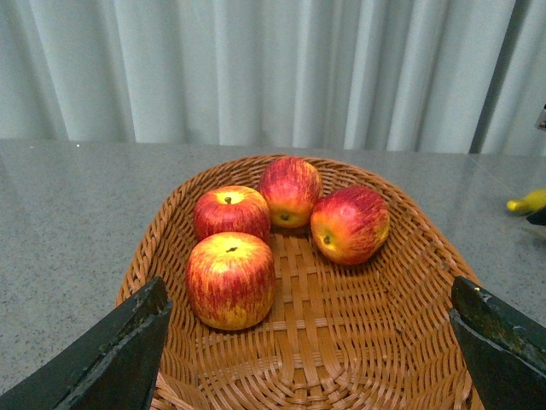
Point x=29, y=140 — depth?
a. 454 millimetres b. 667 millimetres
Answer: b. 667 millimetres
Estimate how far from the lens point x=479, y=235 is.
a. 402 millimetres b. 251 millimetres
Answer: a. 402 millimetres
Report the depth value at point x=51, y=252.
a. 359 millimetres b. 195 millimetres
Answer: a. 359 millimetres
